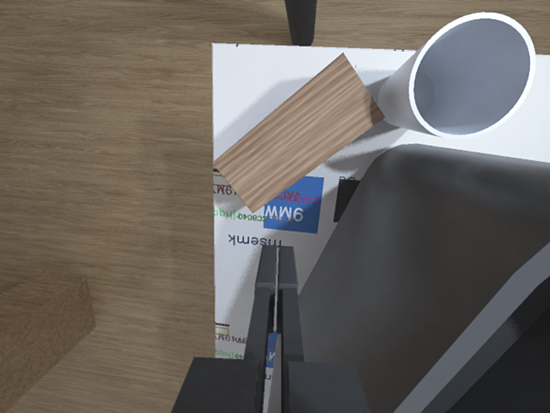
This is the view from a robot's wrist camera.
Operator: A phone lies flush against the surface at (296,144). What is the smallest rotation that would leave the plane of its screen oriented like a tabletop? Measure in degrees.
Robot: 0
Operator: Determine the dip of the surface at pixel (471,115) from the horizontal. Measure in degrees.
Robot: 86
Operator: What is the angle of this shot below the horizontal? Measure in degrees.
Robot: 72
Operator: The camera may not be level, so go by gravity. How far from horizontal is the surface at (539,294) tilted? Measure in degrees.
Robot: 0
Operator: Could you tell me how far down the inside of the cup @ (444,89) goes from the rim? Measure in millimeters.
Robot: 100
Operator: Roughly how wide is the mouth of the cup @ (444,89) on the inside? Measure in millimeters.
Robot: 64
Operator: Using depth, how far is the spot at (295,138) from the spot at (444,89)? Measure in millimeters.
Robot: 147
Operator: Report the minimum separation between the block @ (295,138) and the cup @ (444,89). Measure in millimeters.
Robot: 10
